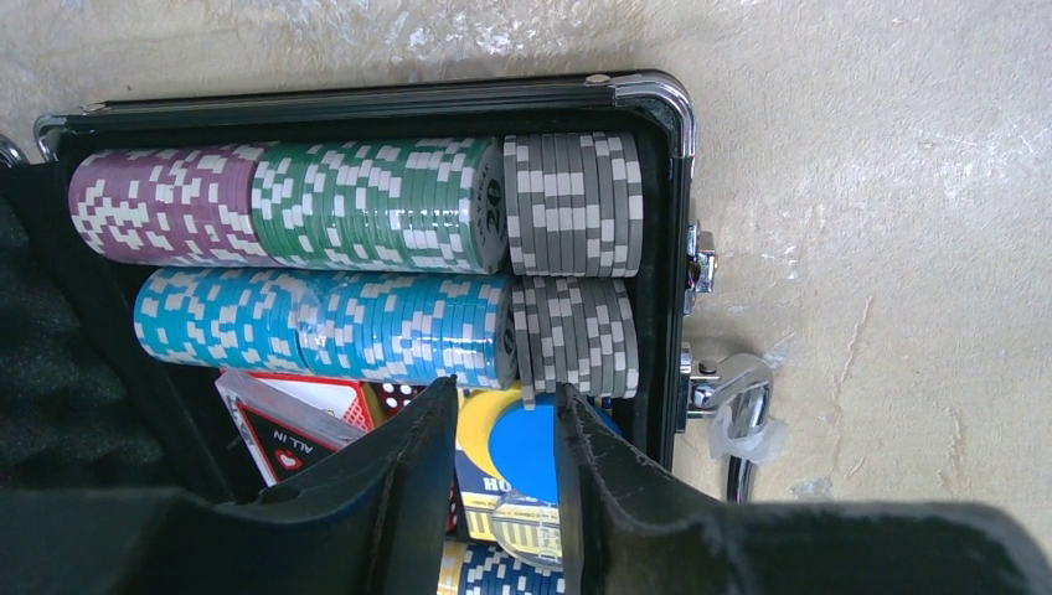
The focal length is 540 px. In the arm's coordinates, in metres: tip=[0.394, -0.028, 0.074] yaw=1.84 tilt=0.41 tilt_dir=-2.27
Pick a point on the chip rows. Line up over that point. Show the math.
Chip rows: pixel (374, 205)
Spot straight below the gripper: (518, 361)
Error right in the image: about -0.039 m
Error up in the image: about 0.046 m
Image right, in the arm's axes = (cos(yaw), sin(yaw)) = (cos(1.84), sin(1.84)) = (-0.266, 0.964)
Image up, in the arm's axes = (-sin(yaw), cos(yaw)) = (-0.964, -0.266)
Move = error right * image right + error up * image up = -0.039 * (-0.266, 0.964) + 0.046 * (-0.964, -0.266) = (-0.034, -0.050) m
Target = tip + move = (0.394, -0.028) + (-0.034, -0.050) = (0.360, -0.078) m
Distance to move = sqrt((-0.034)^2 + (-0.050)^2) = 0.060 m
Lined up to begin with (within 0.02 m)? 0.060 >= 0.02, so no
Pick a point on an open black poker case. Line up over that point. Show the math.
Open black poker case: pixel (374, 91)
Spot straight below the gripper: (518, 361)
Error right in the image: about -0.048 m
Error up in the image: about 0.071 m
Image right, in the arm's axes = (cos(yaw), sin(yaw)) = (cos(1.84), sin(1.84)) = (-0.266, 0.964)
Image up, in the arm's axes = (-sin(yaw), cos(yaw)) = (-0.964, -0.266)
Move = error right * image right + error up * image up = -0.048 * (-0.266, 0.964) + 0.071 * (-0.964, -0.266) = (-0.056, -0.065) m
Target = tip + move = (0.394, -0.028) + (-0.056, -0.065) = (0.338, -0.093) m
Distance to move = sqrt((-0.056)^2 + (-0.065)^2) = 0.086 m
Lined up to begin with (within 0.02 m)? 0.086 >= 0.02, so no
